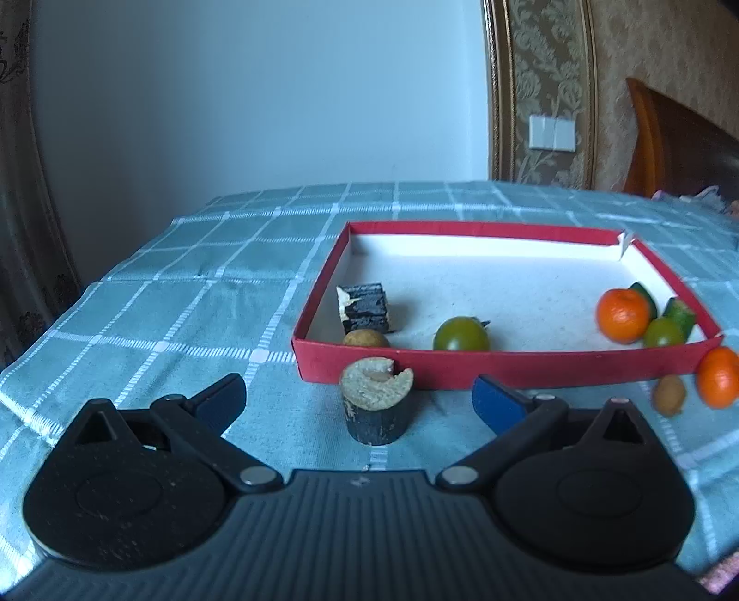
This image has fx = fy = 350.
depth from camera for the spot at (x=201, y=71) About 25.5 inches from the camera.
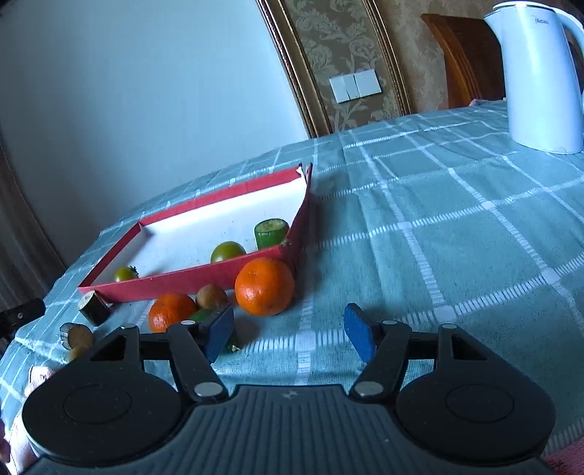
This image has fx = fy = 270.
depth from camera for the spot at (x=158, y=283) About 9.9 inches from the camera.
